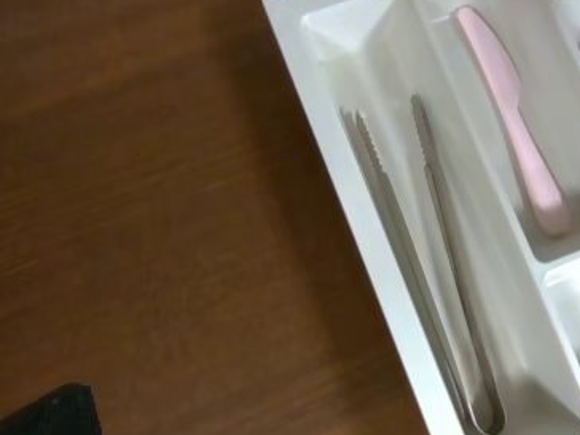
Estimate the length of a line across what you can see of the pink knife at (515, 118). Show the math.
True size ≈ 17.2 cm
Endpoints: (473, 10), (561, 234)
Size in the image = √((561 − 473)² + (234 − 10)²) = 241 px
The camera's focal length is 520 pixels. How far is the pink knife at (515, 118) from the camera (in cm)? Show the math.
Depth = focal length × true size / size in the image = 520 × 17.2 / 241 = 37.1 cm
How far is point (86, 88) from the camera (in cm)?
36.6
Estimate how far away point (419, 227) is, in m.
0.354
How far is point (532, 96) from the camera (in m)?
0.364
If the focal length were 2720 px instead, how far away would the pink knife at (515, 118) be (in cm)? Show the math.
Depth = focal length × true size / size in the image = 2720 × 17.2 / 241 = 194.1 cm
